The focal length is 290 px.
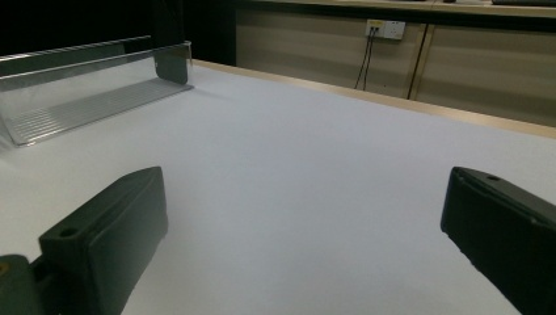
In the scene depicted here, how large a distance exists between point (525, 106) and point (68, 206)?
1651 mm

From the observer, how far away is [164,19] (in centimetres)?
44.1

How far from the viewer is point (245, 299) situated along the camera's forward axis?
16.5cm

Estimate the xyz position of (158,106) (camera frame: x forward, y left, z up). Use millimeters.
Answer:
(407, 171, 72)

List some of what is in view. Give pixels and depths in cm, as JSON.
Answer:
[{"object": "tray", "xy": [84, 99], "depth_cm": 34.4}]

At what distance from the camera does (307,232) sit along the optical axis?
20.9 centimetres

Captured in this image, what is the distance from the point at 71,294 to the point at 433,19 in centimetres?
151.7

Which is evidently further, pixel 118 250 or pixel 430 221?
pixel 430 221

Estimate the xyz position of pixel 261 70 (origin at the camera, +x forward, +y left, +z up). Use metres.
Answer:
(1.781, 0.099, 0.542)

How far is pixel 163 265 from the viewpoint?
0.602ft

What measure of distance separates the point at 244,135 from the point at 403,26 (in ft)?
4.241

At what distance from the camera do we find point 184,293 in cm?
16.8

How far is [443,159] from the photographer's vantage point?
29.4cm

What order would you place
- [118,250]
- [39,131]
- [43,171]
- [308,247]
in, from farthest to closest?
[39,131]
[43,171]
[308,247]
[118,250]

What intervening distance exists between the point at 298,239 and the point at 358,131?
18.8 cm

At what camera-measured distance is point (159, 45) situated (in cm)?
46.8

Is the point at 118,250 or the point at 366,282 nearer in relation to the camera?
the point at 118,250

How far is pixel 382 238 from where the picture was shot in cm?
20.6
